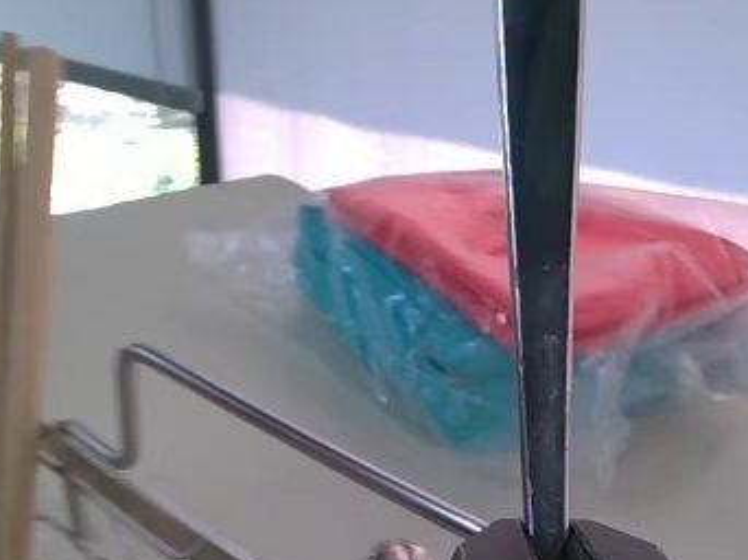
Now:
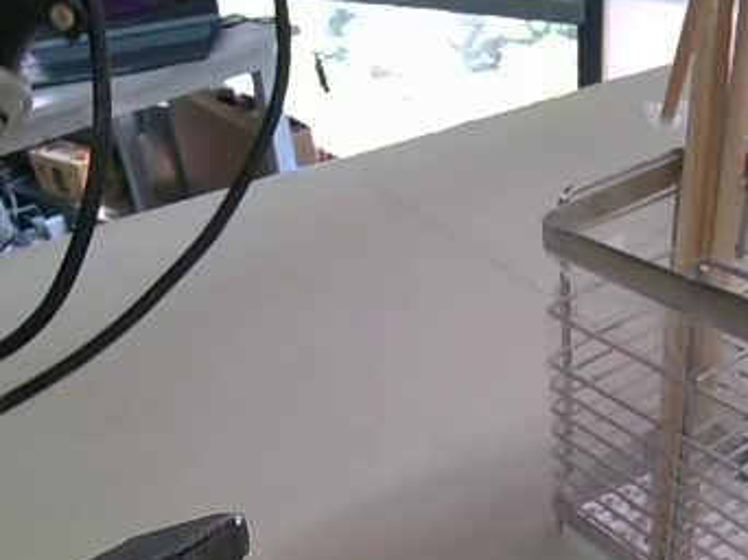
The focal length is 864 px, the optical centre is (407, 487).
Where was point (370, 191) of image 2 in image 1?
out of view
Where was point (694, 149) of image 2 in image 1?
out of view
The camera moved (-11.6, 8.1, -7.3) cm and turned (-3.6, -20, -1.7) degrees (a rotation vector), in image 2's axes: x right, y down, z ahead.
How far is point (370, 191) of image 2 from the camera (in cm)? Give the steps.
Same point in image 1: out of view, so can't triangulate
Depth ≈ 69.2 cm
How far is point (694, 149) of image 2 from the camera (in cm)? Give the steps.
Same point in image 1: out of view, so can't triangulate
Depth ≈ 28.0 cm
